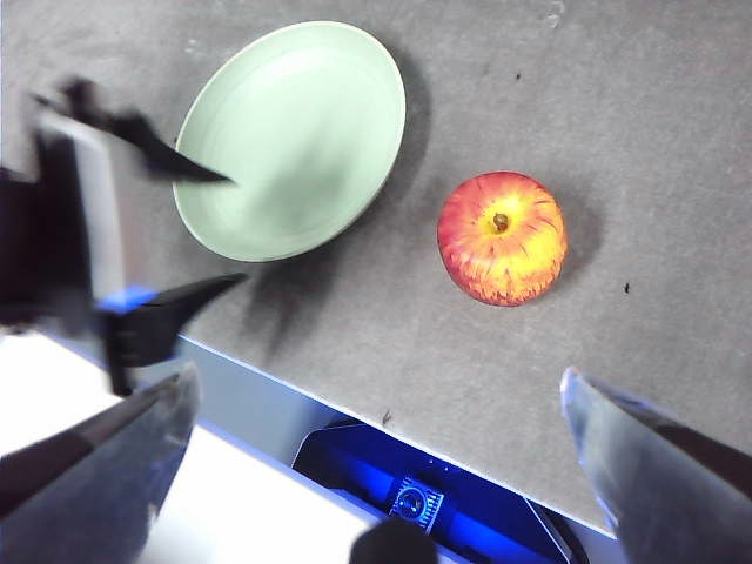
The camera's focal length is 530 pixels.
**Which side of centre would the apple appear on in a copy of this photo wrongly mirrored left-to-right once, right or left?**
left

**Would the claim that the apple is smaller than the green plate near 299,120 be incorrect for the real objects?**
no

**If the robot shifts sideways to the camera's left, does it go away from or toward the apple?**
away from

